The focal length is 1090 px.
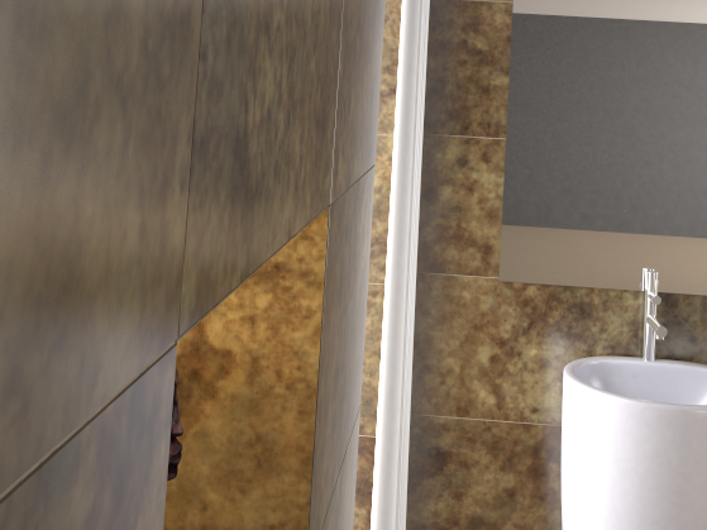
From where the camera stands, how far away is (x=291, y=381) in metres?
1.13

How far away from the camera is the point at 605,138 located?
2804mm

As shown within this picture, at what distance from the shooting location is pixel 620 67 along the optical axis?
9.10 ft

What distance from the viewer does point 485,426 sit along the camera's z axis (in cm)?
296

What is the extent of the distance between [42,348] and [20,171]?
0.20 ft

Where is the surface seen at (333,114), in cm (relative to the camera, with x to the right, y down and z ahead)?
(-2, -14, 106)

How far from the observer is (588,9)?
2757 millimetres

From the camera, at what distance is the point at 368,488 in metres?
2.80

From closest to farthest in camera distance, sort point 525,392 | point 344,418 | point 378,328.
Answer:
point 344,418, point 378,328, point 525,392

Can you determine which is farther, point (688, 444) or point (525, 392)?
point (525, 392)

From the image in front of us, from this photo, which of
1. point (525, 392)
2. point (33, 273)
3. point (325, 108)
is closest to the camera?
point (33, 273)

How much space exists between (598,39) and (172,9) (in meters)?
2.47

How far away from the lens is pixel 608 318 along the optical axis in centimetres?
288

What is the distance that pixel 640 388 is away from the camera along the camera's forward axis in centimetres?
284

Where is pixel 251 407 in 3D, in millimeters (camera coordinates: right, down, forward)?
(-99, 133, 1134)

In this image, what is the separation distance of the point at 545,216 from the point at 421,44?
106cm

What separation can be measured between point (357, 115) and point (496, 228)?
1605 mm

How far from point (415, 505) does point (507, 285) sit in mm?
601

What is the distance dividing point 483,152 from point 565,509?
2.81ft

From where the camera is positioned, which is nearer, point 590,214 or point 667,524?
point 667,524

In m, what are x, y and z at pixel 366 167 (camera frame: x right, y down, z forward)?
(0.02, -0.13, 1.51)

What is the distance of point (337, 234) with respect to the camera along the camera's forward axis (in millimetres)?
1189

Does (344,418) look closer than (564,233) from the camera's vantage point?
Yes
